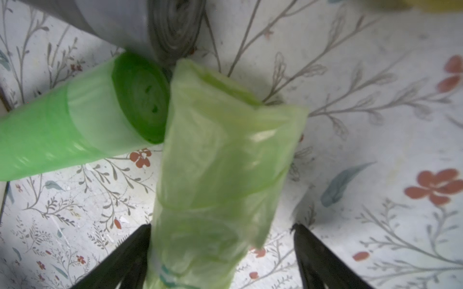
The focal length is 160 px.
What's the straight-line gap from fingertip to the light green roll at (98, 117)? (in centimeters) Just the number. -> 8.5
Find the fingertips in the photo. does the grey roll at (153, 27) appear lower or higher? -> higher
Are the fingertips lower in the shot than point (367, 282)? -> no
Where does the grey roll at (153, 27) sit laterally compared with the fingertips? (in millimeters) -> left by 24
